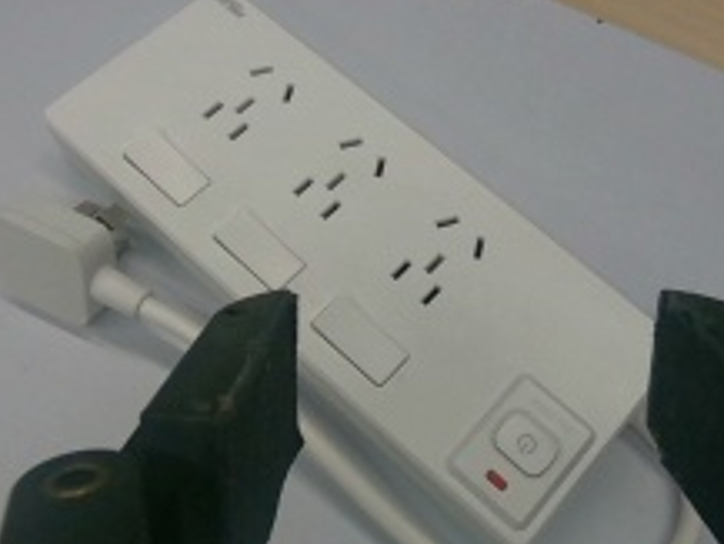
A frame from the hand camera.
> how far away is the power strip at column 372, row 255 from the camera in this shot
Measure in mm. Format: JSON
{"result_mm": 234}
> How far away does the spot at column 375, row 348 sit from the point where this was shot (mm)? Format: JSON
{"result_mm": 221}
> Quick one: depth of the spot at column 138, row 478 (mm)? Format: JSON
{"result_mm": 69}
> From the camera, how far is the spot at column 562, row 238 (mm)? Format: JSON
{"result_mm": 266}
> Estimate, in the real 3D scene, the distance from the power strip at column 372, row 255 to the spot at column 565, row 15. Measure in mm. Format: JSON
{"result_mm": 155}
